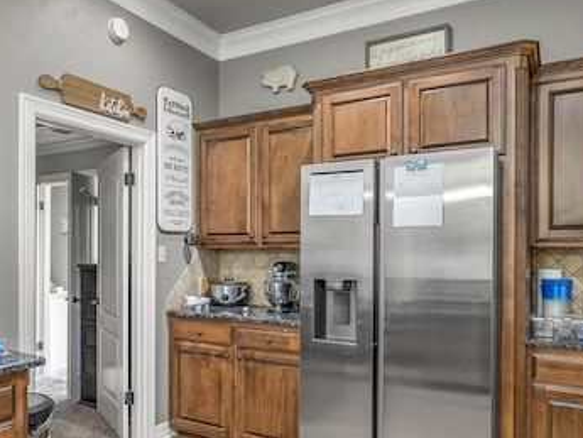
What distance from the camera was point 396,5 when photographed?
344 cm

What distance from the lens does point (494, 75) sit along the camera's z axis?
257 centimetres

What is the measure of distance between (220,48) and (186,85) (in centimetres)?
53

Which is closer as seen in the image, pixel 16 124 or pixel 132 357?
pixel 16 124

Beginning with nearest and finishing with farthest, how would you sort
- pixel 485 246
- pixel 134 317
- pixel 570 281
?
1. pixel 485 246
2. pixel 570 281
3. pixel 134 317

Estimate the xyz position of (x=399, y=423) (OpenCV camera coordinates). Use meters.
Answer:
(0.51, 0.98, 2.39)

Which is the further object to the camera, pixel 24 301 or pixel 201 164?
pixel 201 164

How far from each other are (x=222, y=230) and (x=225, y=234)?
0.13 ft

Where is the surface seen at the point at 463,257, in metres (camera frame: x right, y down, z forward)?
(0.77, 0.18, 2.33)

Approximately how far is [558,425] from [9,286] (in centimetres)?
270

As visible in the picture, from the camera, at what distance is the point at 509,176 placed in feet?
8.12

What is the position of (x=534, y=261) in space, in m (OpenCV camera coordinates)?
(1.38, 0.25, 2.99)

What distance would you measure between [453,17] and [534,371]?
2.14 meters

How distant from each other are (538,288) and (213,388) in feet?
6.73

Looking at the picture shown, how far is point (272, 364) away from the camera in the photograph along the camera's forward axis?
122 inches

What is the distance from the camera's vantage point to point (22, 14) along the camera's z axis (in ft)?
8.46

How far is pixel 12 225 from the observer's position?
7.94ft

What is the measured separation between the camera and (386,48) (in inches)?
136

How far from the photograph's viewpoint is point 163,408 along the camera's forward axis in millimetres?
3422

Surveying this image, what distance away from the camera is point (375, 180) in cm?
254

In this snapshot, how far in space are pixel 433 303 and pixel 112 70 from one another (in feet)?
7.54

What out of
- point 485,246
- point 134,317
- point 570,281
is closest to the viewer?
point 485,246

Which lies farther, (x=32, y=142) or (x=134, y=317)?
(x=134, y=317)
